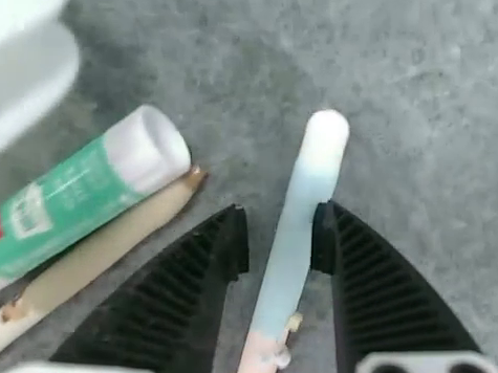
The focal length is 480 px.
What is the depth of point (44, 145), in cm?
13.1
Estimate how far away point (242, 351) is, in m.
0.157
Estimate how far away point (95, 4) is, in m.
0.116
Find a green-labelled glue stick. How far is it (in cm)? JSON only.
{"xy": [126, 165], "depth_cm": 11.6}
